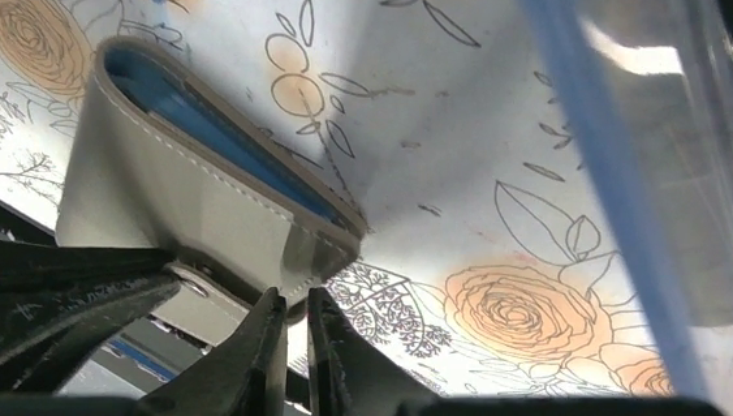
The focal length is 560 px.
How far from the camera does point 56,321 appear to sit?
0.119 metres

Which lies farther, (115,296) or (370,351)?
(115,296)

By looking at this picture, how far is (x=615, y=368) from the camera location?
0.146m

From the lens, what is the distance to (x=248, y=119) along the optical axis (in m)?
0.133

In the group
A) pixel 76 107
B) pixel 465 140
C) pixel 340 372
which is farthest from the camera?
pixel 76 107

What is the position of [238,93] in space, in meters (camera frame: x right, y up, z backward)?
(-0.030, 0.026, -0.128)

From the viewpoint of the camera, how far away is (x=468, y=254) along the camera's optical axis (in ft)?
0.450

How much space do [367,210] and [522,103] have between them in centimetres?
4.9

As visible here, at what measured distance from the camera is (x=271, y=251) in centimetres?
14.0

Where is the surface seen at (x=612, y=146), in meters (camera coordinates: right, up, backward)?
(0.042, 0.010, -0.103)

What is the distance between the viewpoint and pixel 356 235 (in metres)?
0.142

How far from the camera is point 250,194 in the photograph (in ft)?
0.416

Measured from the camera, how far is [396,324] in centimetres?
17.1

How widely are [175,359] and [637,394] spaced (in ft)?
0.707

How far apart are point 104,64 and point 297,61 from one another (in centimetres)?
4.2

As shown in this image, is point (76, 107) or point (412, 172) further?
point (76, 107)

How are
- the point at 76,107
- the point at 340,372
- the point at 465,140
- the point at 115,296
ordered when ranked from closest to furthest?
1. the point at 340,372
2. the point at 465,140
3. the point at 115,296
4. the point at 76,107

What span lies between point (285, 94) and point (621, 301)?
86mm

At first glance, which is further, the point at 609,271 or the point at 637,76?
the point at 609,271

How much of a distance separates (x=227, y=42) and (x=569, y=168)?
0.240ft

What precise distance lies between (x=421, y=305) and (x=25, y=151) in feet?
0.489

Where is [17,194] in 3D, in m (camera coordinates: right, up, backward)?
(-0.146, 0.006, -0.219)

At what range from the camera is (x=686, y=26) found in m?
0.082
